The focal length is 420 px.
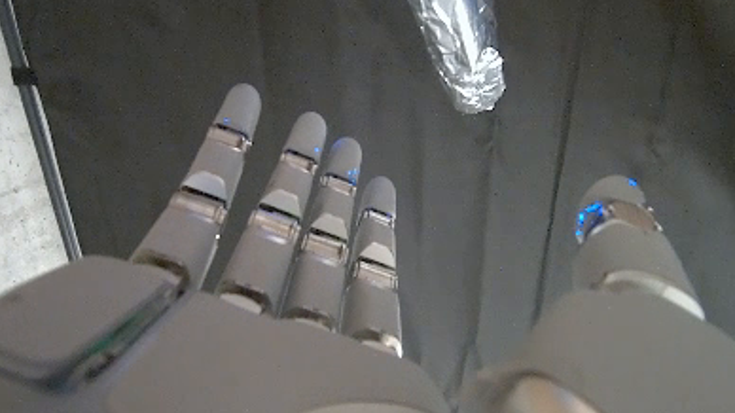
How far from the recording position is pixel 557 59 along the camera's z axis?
20.02 inches

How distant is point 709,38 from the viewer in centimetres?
49.0

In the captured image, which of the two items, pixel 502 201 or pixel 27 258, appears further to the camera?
pixel 27 258

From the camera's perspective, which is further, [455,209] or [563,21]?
[455,209]

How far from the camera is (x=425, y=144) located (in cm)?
55.1

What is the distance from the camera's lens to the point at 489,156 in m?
0.546

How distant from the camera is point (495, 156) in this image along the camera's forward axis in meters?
0.546

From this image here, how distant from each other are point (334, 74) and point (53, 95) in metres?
0.430

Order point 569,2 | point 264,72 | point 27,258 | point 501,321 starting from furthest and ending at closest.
1. point 27,258
2. point 501,321
3. point 264,72
4. point 569,2

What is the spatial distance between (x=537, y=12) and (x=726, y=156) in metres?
0.272

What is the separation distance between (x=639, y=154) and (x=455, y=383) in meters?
0.387

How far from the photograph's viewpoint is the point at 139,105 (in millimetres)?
596

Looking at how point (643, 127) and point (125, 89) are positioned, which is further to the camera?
point (125, 89)

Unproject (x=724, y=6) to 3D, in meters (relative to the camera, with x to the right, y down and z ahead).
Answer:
(0.385, -0.199, 0.484)

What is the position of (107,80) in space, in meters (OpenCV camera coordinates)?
(-0.373, -0.166, 0.592)

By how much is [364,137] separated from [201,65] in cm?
23.7

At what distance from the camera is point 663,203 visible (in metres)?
0.537

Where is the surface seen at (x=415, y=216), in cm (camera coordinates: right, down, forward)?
(6.5, 1.4, 58.1)

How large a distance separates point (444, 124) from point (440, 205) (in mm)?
100

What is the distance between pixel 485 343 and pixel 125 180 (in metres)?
0.594

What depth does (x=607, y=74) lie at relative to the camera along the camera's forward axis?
507 mm

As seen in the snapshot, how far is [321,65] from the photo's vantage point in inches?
21.14

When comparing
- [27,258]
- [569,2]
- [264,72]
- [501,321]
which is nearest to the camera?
[569,2]
